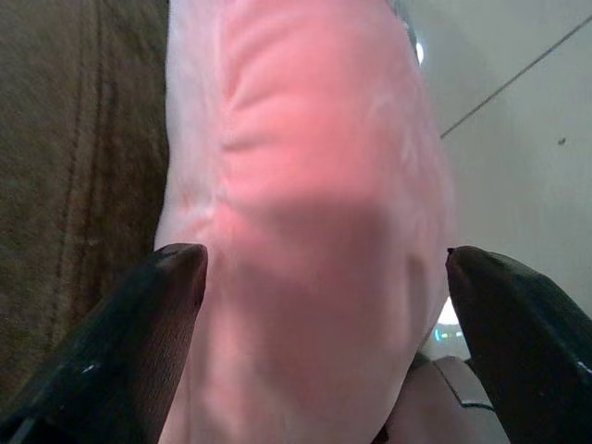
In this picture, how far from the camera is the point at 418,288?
14.5 cm

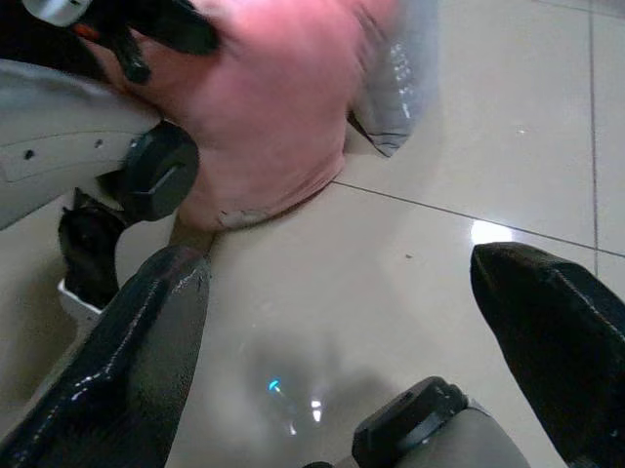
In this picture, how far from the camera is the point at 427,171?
62.1 cm

